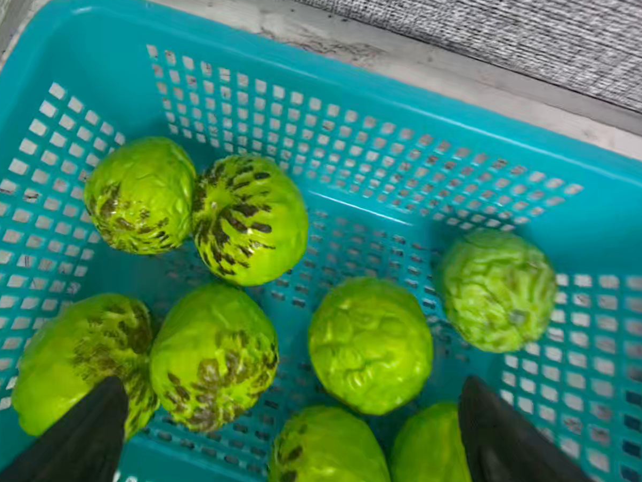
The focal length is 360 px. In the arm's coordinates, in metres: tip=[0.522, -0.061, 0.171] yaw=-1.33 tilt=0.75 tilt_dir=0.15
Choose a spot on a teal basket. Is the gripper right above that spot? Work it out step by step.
Teal basket: at (94, 25)
Spot straight below the gripper: (269, 344)
Offset right in the image ≈ -0.095 m
Offset up in the image ≈ 0.152 m
Image right, in the arm's axes = (cos(yaw), sin(yaw)) = (cos(-1.33), sin(-1.33)) = (0.238, -0.971)
Image up, in the arm's axes = (-sin(yaw), cos(yaw)) = (0.971, 0.238)
Move = offset right * image right + offset up * image up = -0.095 * (0.238, -0.971) + 0.152 * (0.971, 0.238) = (0.125, 0.128) m
New position = tip + move = (0.522, -0.061) + (0.125, 0.128) = (0.647, 0.067) m
Distance to move = sqrt(0.125^2 + 0.128^2) = 0.179 m
Lined up (within 0.02 m)? 0.179 >= 0.02, so no
